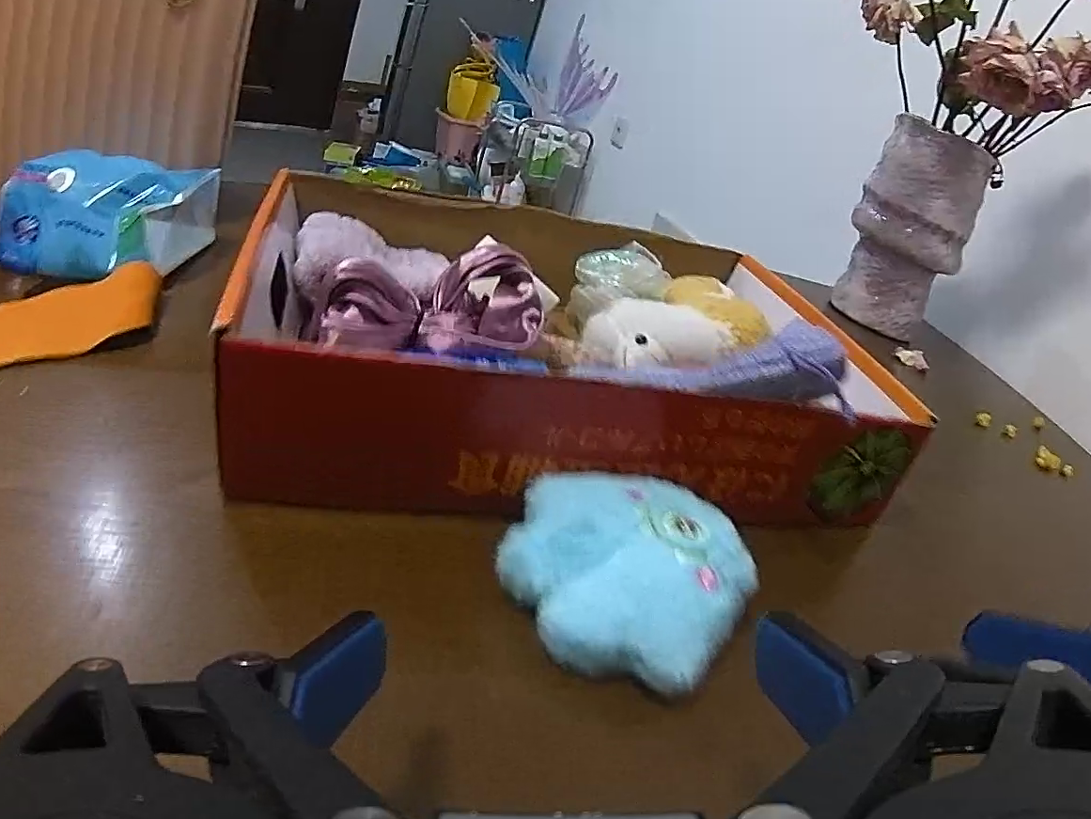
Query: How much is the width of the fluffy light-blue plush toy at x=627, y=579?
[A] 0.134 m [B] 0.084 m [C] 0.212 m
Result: [B]
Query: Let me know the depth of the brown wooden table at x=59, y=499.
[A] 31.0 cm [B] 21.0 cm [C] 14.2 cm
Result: [B]
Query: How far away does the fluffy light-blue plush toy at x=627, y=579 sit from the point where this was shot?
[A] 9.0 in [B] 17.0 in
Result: [A]
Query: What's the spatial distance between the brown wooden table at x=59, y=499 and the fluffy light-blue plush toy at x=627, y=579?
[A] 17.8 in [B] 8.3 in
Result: [B]
